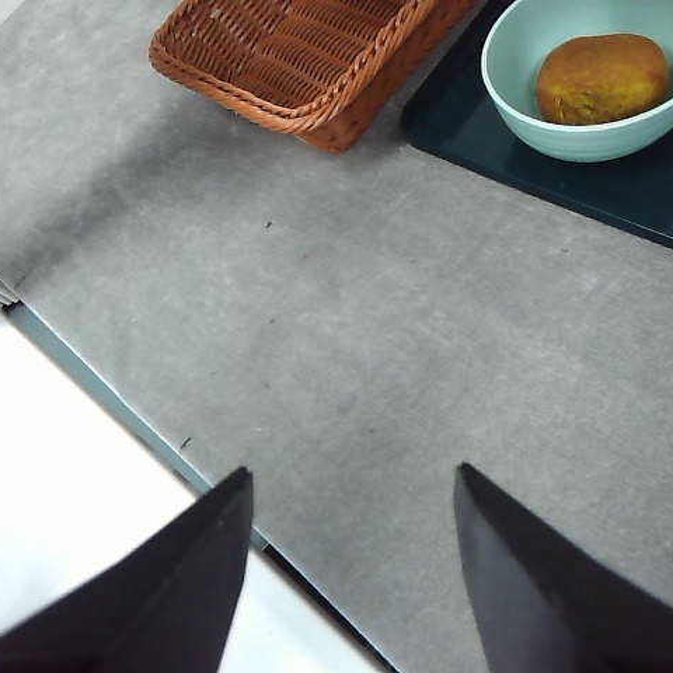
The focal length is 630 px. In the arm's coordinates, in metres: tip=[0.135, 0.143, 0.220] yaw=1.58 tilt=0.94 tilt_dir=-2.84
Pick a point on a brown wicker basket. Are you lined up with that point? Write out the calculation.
Brown wicker basket: at (309, 69)
Going straight down, the gripper lands at: (514, 607)
Error right in the image: about -0.103 m
Error up in the image: about 0.376 m
Image right, in the arm's axes = (cos(yaw), sin(yaw)) = (cos(1.58), sin(1.58)) = (-0.009, 1.000)
Image up, in the arm's axes = (-sin(yaw), cos(yaw)) = (-1.000, -0.009)
Move = error right * image right + error up * image up = -0.103 * (-0.009, 1.000) + 0.376 * (-1.000, -0.009) = (-0.375, -0.106) m
Target = tip + move = (0.135, 0.143) + (-0.375, -0.106) = (-0.240, 0.037) m
Length of the move = sqrt((-0.375)^2 + (-0.106)^2) = 0.390 m
Lined up (within 0.02 m)? 0.390 >= 0.02, so no
